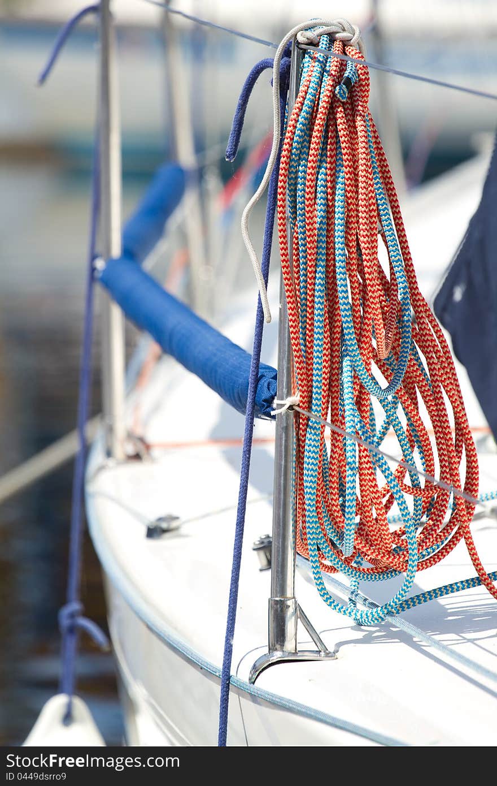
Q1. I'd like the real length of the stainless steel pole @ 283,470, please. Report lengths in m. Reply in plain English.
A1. 0.61 meters.

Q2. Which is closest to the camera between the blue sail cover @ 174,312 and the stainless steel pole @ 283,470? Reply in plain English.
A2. The closer one is the stainless steel pole.

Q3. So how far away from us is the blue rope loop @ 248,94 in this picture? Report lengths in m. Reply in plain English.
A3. It's about 1.49 meters away.

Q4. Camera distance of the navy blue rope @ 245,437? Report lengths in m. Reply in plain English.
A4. 1.52 meters from the camera.

